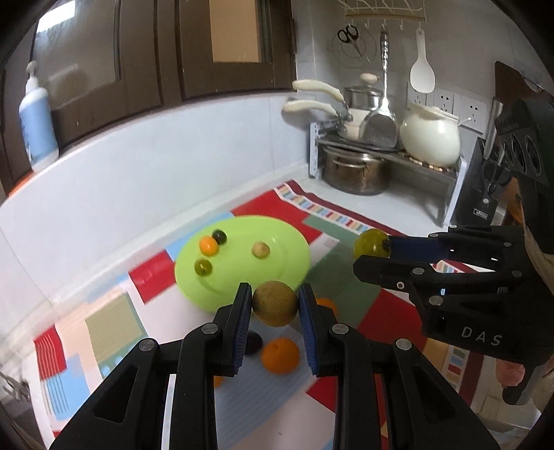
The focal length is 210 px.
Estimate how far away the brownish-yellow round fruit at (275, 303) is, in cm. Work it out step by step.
Real size ≈ 2.7 cm
Edges: (275, 280), (275, 327)
Size in pixels = 327 - 280 = 47 px
Distance = focal length * real size / size in pixels = 210 * 2.7 / 47 = 12.1 cm
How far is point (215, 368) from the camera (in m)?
0.065
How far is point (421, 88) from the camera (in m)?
0.331
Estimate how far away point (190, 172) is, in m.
0.361
